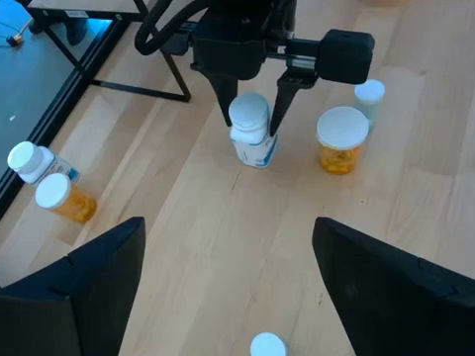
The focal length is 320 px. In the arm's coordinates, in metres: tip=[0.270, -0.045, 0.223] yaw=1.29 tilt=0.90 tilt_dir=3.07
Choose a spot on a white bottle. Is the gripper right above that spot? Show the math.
White bottle: pixel (249, 110)
Where the gripper would land: (271, 320)
Offset right in the image ≈ 0.004 m
Offset up in the image ≈ 0.183 m
Image right, in the arm's axes = (cos(yaw), sin(yaw)) = (cos(1.29), sin(1.29)) = (0.277, 0.961)
Image up, in the arm's axes = (-sin(yaw), cos(yaw)) = (-0.961, 0.277)
Move = offset right · image right + offset up · image up = 0.004 · (0.277, 0.961) + 0.183 · (-0.961, 0.277) = (-0.175, 0.055) m
New position = tip + move = (0.270, -0.045) + (-0.175, 0.055) = (0.095, 0.010) m
Distance to move = √((-0.175)² + 0.055²) = 0.183 m
Lined up (within 0.02 m)? 0.183 ≥ 0.02, so no
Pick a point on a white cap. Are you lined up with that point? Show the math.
White cap: pixel (341, 124)
Where the gripper would land: (271, 320)
Offset right in the image ≈ 0.087 m
Offset up in the image ≈ 0.159 m
Image right, in the arm's axes = (cos(yaw), sin(yaw)) = (cos(1.29), sin(1.29)) = (0.277, 0.961)
Image up, in the arm's axes = (-sin(yaw), cos(yaw)) = (-0.961, 0.277)
Move = offset right · image right + offset up · image up = 0.087 · (0.277, 0.961) + 0.159 · (-0.961, 0.277) = (-0.129, 0.128) m
New position = tip + move = (0.270, -0.045) + (-0.129, 0.128) = (0.141, 0.083) m
Distance to move = √((-0.129)² + 0.128²) = 0.182 m
Lined up (within 0.02 m)? 0.182 ≥ 0.02, so no
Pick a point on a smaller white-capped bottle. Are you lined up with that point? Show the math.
Smaller white-capped bottle: pixel (372, 93)
Where the gripper would land: (271, 320)
Offset right in the image ≈ 0.123 m
Offset up in the image ≈ 0.192 m
Image right, in the arm's axes = (cos(yaw), sin(yaw)) = (cos(1.29), sin(1.29)) = (0.277, 0.961)
Image up, in the arm's axes = (-sin(yaw), cos(yaw)) = (-0.961, 0.277)
Move = offset right · image right + offset up · image up = 0.123 · (0.277, 0.961) + 0.192 · (-0.961, 0.277) = (-0.150, 0.171) m
New position = tip + move = (0.270, -0.045) + (-0.150, 0.171) = (0.120, 0.126) m
Distance to move = √((-0.150)² + 0.171²) = 0.227 m
Lined up (within 0.02 m)? 0.227 ≥ 0.02, so no
